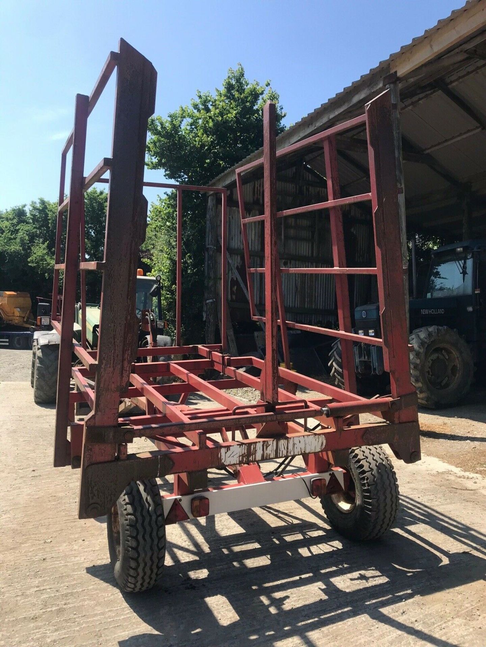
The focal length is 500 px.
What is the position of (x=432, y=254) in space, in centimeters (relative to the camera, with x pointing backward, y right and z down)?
(-941, 356, -129)

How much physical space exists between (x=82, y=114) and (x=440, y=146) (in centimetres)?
968

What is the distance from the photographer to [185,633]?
246 cm

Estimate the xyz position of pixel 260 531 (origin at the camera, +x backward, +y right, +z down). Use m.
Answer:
(-3.71, 0.13, 1.54)

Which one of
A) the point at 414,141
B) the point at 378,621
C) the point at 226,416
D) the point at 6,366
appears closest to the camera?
the point at 378,621

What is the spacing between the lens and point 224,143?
1467 cm

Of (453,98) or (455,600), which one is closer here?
(455,600)

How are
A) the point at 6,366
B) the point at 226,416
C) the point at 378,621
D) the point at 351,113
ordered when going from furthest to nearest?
1. the point at 6,366
2. the point at 351,113
3. the point at 226,416
4. the point at 378,621

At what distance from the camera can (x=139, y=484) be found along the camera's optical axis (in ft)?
9.15

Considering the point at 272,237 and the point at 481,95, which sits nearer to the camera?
the point at 272,237

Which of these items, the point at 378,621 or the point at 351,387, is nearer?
the point at 378,621

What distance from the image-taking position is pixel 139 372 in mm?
4555

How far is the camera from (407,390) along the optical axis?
2955mm

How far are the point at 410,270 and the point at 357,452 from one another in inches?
275

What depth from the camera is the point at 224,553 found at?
3336 millimetres

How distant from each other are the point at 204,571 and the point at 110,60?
2896mm

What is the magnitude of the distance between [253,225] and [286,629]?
39.8 ft

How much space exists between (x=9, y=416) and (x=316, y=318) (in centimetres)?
900

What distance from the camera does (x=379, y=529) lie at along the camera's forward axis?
325 cm

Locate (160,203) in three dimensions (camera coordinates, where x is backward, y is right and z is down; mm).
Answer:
(-15094, -2471, -3607)

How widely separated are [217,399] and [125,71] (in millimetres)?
2039

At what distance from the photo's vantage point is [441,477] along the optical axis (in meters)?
4.95

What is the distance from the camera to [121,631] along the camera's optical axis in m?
2.48
